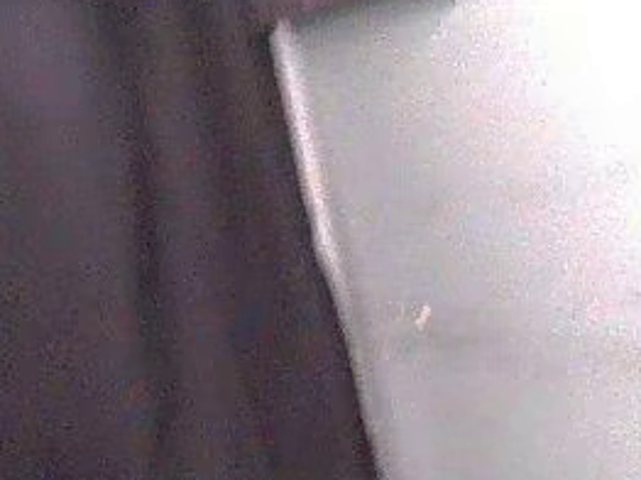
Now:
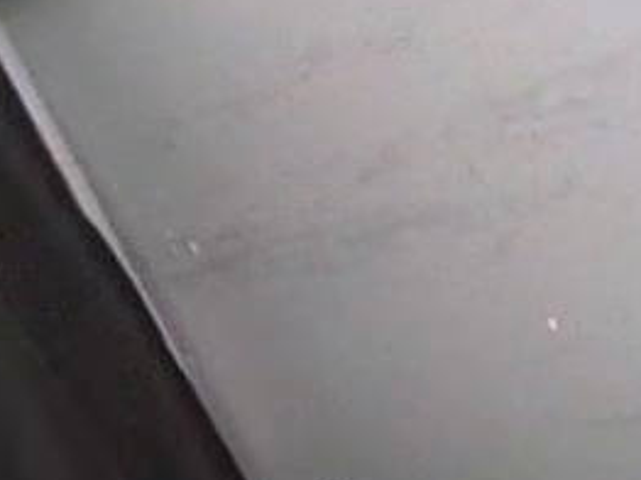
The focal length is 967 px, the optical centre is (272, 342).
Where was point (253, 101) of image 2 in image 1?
[537, 195]
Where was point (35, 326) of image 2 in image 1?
[241, 347]
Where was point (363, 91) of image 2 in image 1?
out of view
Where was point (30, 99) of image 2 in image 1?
[302, 131]
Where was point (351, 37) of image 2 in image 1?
out of view
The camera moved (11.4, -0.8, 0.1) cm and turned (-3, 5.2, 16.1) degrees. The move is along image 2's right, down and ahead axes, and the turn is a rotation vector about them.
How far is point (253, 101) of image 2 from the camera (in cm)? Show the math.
Same point in image 1: (537, 195)
Lens distortion: small
Without the rotation = (537, 195) rotated by (3, -5.2, -16.1) degrees = (391, 91)
Disparity in x = 391 - 253 = 138 px
Pixels from centre = 391 - 272 = 119 px
Depth = (focal length × move right - pixels from centre × move ahead) / disparity = (967 × 11.4 - 119 × 0.1) / 138 = (11023.8 - 11.9) / 138 = 11011.9 / 138 = 79.8 cm
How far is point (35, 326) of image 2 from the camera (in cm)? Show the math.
Same point in image 1: (241, 347)
Lens distortion: small
Without the rotation = (241, 347) rotated by (3, -5.2, -16.1) degrees = (149, 318)
Disparity in x = 149 - 35 = 114 px
Pixels from centre = 149 - 272 = -123 px
Depth = (focal length × move right - pixels from centre × move ahead) / disparity = (967 × 11.4 - (-123) × 0.1) / 114 = (11023.8 - (-12.3)) / 114 = 11036.1 / 114 = 96.8 cm
